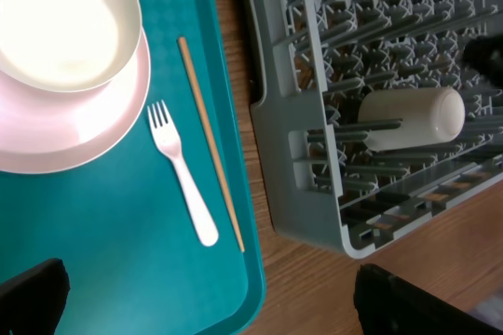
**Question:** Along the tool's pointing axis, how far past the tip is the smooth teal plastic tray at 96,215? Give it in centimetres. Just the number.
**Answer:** 16.2

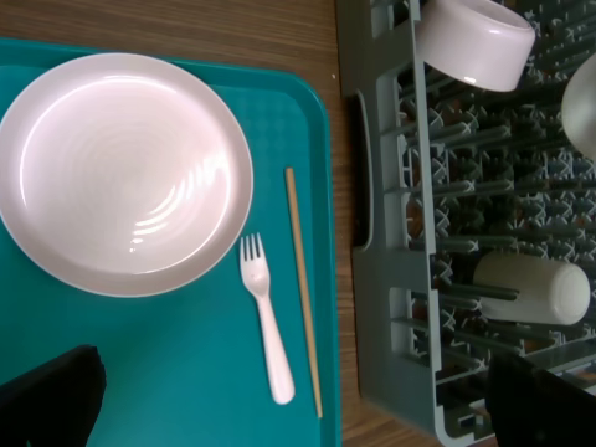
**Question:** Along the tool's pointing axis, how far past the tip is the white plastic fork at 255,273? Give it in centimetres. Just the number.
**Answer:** 23.2

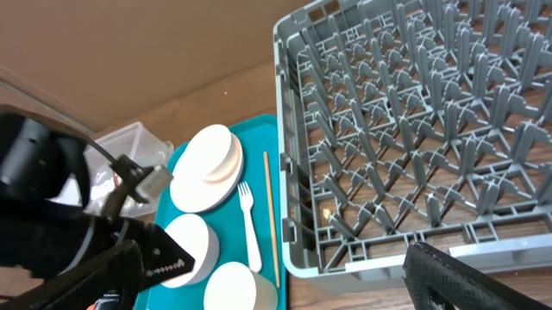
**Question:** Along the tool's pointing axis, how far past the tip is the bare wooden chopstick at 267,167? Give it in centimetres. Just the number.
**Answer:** 38.9

